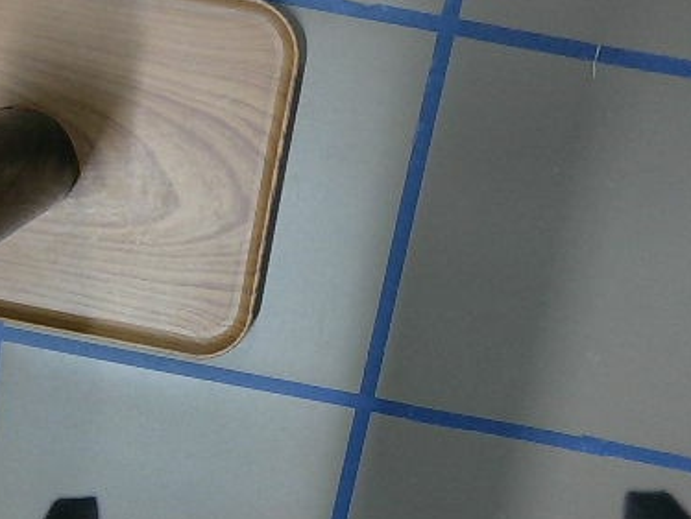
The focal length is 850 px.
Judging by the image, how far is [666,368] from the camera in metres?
0.548

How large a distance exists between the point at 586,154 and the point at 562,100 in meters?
0.035

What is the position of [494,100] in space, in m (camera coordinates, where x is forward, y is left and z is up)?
(0.503, -0.087, 0.093)

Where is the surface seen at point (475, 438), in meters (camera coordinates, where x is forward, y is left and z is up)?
(0.560, -0.082, -0.114)

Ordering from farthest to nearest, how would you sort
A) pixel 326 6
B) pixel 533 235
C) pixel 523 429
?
1. pixel 523 429
2. pixel 533 235
3. pixel 326 6

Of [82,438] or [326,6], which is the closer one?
[326,6]

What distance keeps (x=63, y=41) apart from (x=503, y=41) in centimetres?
25.8

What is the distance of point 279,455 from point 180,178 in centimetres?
19.2

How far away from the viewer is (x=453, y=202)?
51.9cm

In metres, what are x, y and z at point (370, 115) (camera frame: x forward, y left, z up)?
(0.504, -0.015, 0.086)

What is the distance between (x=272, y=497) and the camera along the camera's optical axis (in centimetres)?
57.1

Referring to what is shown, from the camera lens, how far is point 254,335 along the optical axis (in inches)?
21.29

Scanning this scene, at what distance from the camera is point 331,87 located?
0.500 m

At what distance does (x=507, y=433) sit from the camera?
55.9 cm

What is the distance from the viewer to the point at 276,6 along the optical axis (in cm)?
48.6

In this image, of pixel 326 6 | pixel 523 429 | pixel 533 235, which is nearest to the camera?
pixel 326 6

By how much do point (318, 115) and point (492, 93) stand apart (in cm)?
10.3

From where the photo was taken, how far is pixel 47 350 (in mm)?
543

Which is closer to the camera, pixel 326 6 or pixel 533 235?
pixel 326 6

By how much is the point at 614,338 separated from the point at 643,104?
0.145 metres

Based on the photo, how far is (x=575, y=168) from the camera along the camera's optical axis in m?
0.514

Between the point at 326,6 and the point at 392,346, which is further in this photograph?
the point at 392,346

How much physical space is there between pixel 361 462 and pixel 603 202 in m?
0.224
